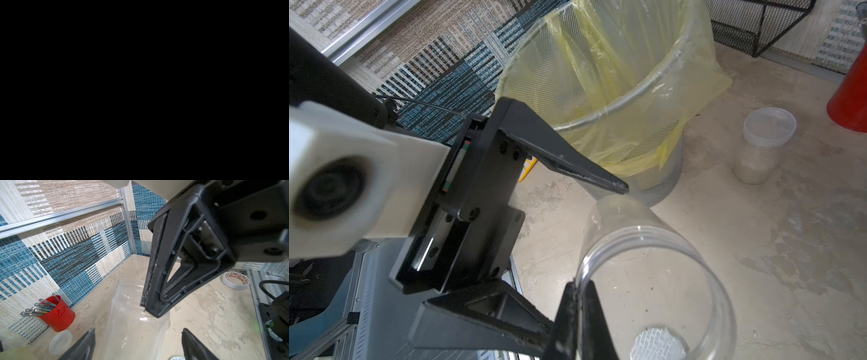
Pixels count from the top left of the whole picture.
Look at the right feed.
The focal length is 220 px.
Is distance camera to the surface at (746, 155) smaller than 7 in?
No
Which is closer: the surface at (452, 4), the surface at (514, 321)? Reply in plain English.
In the depth comparison of the surface at (452, 4) and the surface at (514, 321), the closer one is the surface at (514, 321).
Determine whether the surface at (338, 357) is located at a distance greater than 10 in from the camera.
Yes
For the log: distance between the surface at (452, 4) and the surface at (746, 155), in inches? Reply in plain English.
The segment joining the surface at (452, 4) and the surface at (746, 155) has a length of 26.0 in.
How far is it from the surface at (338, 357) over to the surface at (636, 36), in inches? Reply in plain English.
Going straight from the surface at (338, 357) to the surface at (636, 36) covers 40.4 in.
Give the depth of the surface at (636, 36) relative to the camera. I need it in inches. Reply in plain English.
The z-distance from the camera to the surface at (636, 36) is 13.7 in.
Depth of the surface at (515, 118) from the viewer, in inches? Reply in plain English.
In camera coordinates, the surface at (515, 118) has a depth of 5.2 in.
